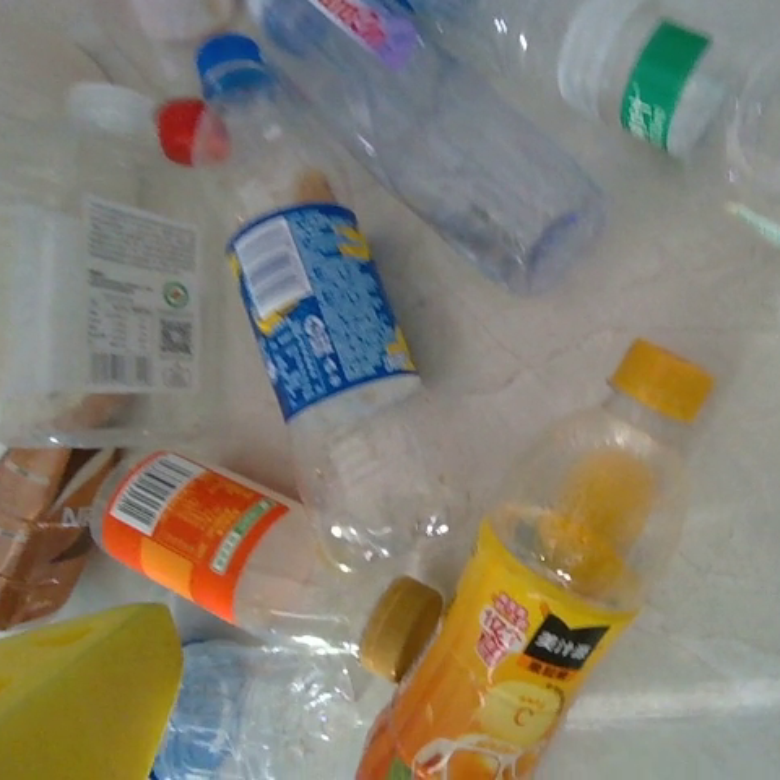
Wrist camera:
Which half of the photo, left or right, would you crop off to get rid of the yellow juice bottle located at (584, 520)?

Right.

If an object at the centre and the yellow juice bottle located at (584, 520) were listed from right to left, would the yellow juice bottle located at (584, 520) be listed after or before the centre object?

Before.

